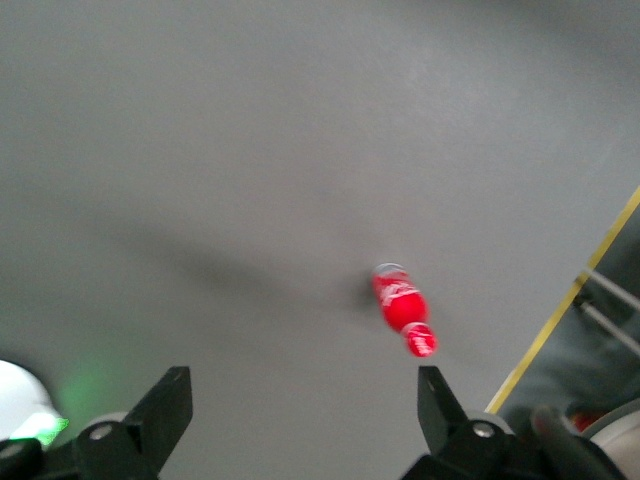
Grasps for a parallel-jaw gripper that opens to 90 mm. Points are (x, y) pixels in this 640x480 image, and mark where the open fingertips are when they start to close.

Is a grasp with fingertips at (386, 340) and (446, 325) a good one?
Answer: Yes

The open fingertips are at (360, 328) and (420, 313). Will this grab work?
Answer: No

